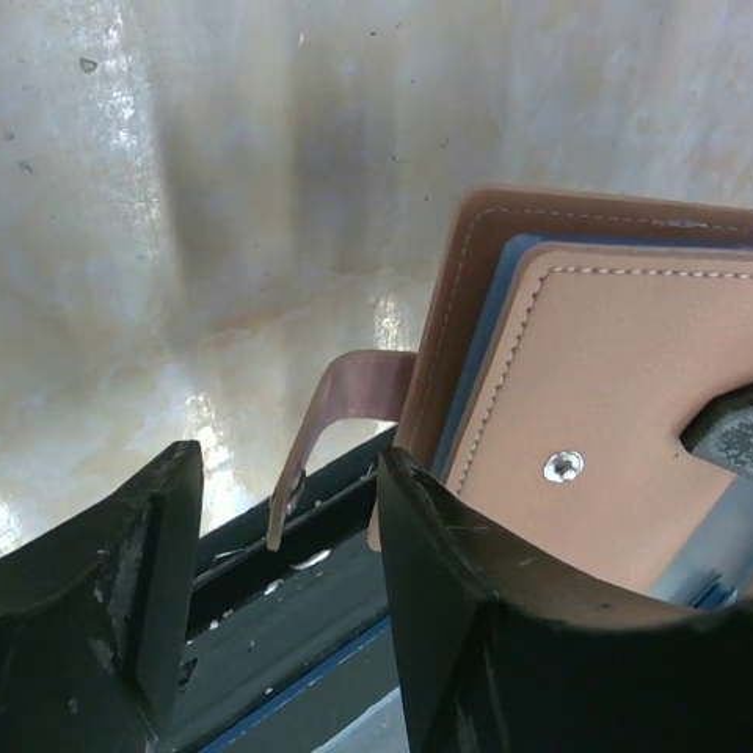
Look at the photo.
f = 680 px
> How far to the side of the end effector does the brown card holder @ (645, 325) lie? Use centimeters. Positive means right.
6.5
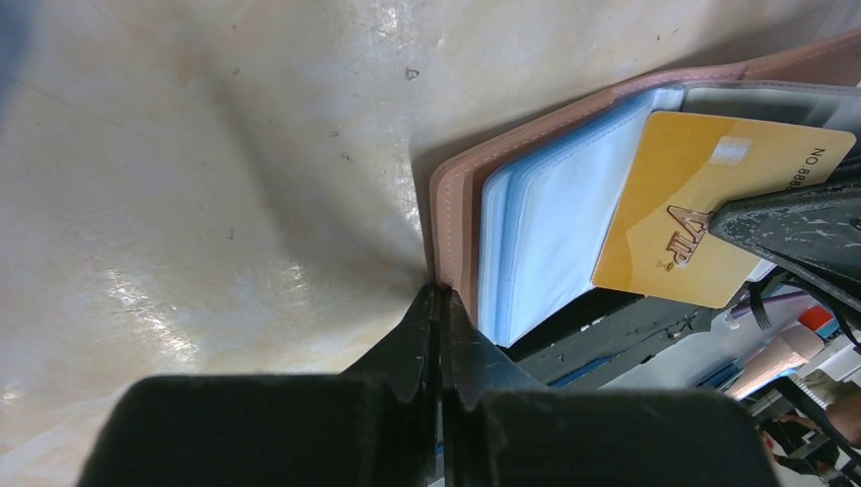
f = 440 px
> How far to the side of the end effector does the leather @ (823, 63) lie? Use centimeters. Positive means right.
12.5
